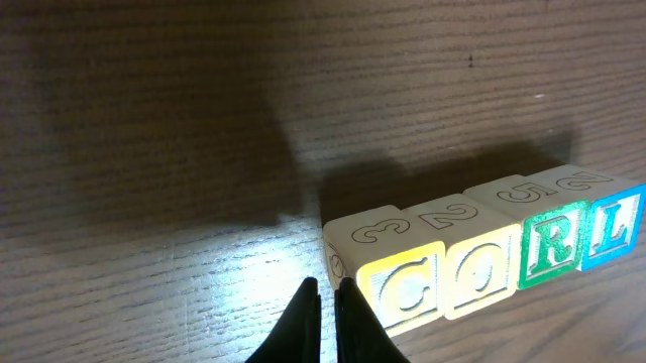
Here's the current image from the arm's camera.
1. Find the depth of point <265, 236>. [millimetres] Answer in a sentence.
The depth of point <265, 236> is 109 millimeters.
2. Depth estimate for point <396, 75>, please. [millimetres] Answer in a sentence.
The z-distance from the camera to point <396, 75> is 107 millimeters.
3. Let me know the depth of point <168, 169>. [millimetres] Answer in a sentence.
Along the camera's viewing axis, point <168, 169> is 93 millimeters out.
